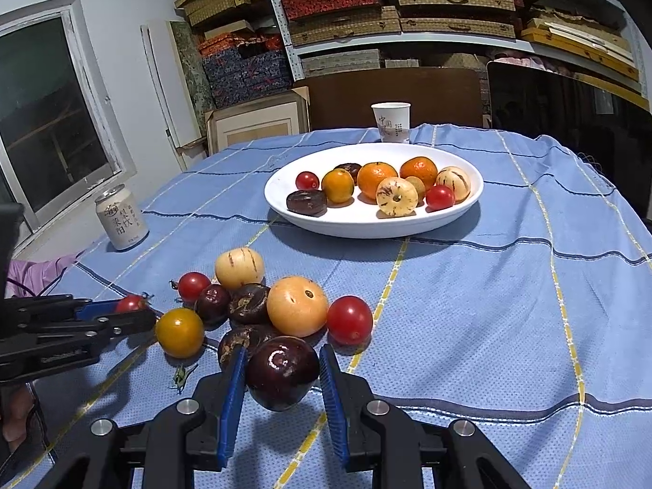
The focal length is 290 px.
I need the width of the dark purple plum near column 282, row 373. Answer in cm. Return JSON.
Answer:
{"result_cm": 3}
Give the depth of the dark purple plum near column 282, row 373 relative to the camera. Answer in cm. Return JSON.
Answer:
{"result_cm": 11}
